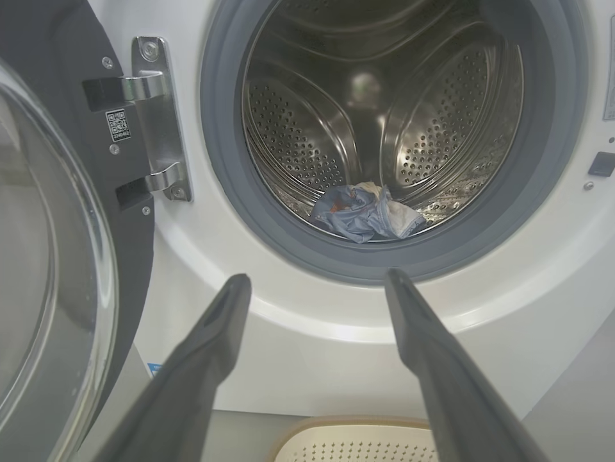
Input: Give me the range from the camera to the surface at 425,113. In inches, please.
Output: 24.2 in
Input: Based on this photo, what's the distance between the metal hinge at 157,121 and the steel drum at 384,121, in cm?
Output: 45.6 cm
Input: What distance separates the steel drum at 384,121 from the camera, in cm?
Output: 62.1 cm
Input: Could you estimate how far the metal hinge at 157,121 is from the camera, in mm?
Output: 285 mm
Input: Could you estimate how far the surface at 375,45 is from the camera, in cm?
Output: 56.0 cm
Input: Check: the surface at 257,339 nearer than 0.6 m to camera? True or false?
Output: True
